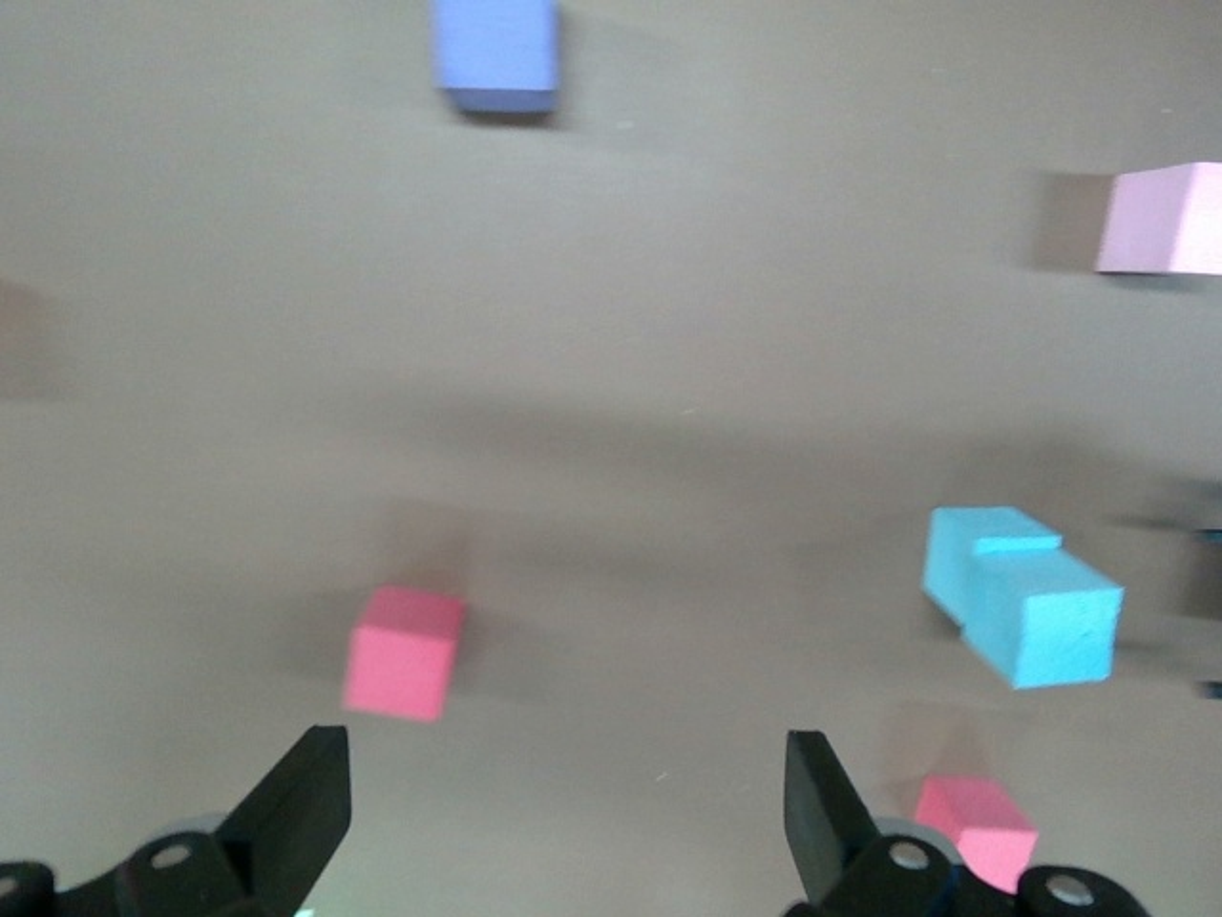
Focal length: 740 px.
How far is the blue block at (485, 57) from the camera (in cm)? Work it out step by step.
Actual size ≈ 6.1 cm
Edge pixels: (434, 57), (556, 57)
Size in pixels = 556 − 434 = 122 px
Distance from the camera = focal length × actual size / size in pixels = 740 × 6.1 / 122 = 37.0 cm
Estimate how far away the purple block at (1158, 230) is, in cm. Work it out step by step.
Actual size ≈ 6.0 cm
Edge pixels: (1158, 170), (1158, 272)
Size in pixels = 272 − 170 = 102 px
Distance from the camera = focal length × actual size / size in pixels = 740 × 6.0 / 102 = 43.5 cm
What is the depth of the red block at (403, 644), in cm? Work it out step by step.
Actual size ≈ 8.1 cm
Edge pixels: (391, 714), (413, 590)
Size in pixels = √((413 − 391)² + (714 − 590)²) = 126 px
Distance from the camera = focal length × actual size / size in pixels = 740 × 8.1 / 126 = 47.6 cm
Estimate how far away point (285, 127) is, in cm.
42.8
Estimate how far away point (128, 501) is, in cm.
48.5
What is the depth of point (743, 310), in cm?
47.7
